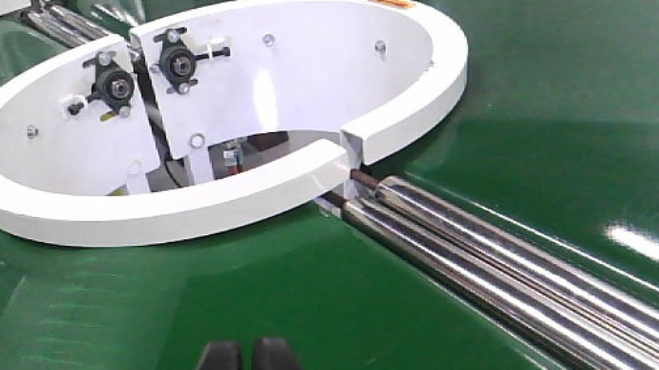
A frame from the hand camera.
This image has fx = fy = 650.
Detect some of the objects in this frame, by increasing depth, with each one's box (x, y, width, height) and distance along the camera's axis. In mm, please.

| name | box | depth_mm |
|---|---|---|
| black object | [93, 61, 42, 53] | 992 |
| black object | [153, 27, 78, 67] | 1042 |
| silver metal rod | [46, 4, 64, 37] | 1312 |
| silver metal rod | [26, 10, 62, 37] | 1318 |

